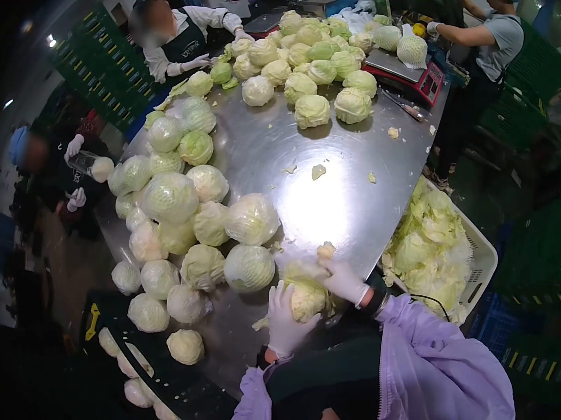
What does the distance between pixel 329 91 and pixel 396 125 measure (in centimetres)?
29.4

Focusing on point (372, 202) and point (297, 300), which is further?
point (372, 202)

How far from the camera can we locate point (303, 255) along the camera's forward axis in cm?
56.2

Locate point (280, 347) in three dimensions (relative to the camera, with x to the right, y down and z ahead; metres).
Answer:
(-0.008, 0.276, 0.369)

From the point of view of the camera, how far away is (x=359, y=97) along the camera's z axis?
570 mm

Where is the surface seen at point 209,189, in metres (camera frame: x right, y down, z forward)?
(-0.209, -0.058, 0.611)

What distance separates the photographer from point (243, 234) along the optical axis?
51.6 cm

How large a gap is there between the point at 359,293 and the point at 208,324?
466 mm

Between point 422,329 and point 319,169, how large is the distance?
1.696ft

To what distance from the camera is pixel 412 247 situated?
24.86 inches

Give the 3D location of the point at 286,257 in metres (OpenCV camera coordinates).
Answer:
(0.014, 0.128, 0.574)

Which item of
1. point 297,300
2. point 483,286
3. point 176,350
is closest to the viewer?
point 297,300

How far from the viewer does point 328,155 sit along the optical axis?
64.8cm

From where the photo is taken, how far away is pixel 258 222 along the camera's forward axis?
51.3cm

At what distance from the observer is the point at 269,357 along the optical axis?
0.364 metres

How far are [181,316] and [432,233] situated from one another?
0.849 metres

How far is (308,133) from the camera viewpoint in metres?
0.695

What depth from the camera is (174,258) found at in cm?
69.1

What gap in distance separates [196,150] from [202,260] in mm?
363

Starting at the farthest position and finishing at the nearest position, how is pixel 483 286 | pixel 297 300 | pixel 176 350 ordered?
1. pixel 483 286
2. pixel 176 350
3. pixel 297 300

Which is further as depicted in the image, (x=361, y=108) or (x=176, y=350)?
(x=361, y=108)

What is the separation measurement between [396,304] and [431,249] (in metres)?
0.446

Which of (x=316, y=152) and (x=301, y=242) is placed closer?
(x=301, y=242)
